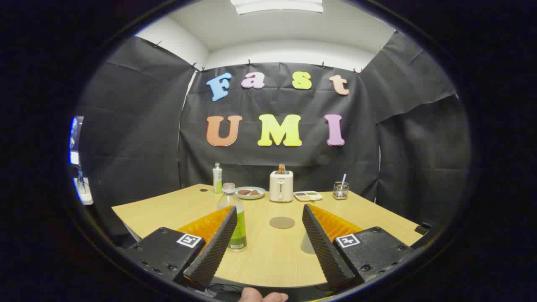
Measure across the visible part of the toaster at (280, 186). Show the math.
Real size ≈ 12.0 cm
Opposite edges: (269, 186), (293, 186)
Size in the image = 293 − 269 = 24 px
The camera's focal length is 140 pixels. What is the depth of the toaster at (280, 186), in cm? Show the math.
Depth = focal length × real size / size in the image = 140 × 12.0 / 24 = 70.0 cm
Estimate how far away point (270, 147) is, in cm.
98.7
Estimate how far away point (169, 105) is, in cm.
78.5
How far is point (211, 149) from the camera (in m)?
0.984
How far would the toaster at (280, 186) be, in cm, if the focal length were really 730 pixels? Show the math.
Depth = focal length × real size / size in the image = 730 × 12.0 / 24 = 365.0 cm
